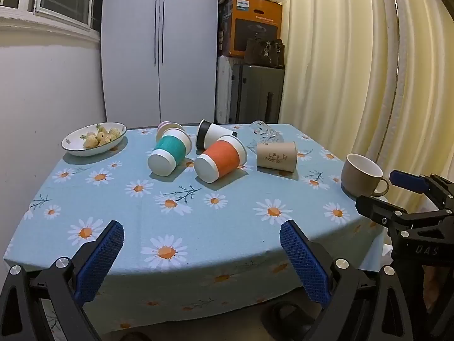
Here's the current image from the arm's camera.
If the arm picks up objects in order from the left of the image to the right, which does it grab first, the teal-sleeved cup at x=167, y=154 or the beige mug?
The teal-sleeved cup.
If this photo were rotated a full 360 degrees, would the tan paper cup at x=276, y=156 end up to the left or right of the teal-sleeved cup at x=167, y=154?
Right.
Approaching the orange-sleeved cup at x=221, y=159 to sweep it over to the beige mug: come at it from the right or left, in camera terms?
Left.
